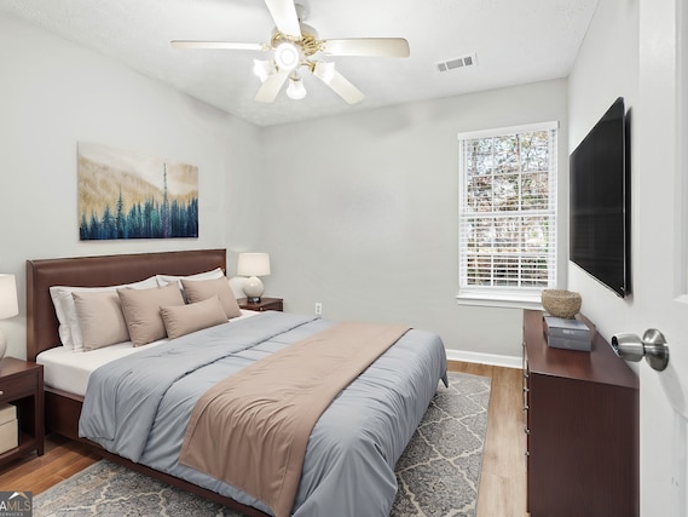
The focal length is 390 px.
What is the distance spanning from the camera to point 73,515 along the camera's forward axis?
1831 millimetres

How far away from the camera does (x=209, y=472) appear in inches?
68.2

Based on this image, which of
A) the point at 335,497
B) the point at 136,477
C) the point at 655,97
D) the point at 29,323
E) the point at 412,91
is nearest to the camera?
the point at 655,97

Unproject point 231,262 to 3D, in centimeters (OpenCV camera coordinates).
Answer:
(-133, 4, 456)

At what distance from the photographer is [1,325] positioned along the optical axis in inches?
99.5

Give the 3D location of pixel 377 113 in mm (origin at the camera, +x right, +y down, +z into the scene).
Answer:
(383, -1641, 4361)

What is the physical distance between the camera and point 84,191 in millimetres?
3008

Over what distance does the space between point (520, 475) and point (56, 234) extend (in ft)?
11.4

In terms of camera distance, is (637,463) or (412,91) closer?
(637,463)

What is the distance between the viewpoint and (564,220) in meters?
3.62

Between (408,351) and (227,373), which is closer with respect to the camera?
(227,373)

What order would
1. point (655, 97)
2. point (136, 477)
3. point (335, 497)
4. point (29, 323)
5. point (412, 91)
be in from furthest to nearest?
point (412, 91) → point (29, 323) → point (136, 477) → point (335, 497) → point (655, 97)

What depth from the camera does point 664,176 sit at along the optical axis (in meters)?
0.71

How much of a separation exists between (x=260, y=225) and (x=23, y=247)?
106 inches

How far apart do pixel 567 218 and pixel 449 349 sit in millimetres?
1727

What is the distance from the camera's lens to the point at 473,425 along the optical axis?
8.81 ft

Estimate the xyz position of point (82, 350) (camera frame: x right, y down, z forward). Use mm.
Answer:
(-1781, 627, 2618)

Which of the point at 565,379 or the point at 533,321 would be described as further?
the point at 533,321

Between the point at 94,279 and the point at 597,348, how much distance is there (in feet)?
11.3

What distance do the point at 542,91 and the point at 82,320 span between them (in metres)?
4.30

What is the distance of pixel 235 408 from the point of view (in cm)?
174

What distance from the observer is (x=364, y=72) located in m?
3.44

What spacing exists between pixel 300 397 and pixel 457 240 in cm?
276
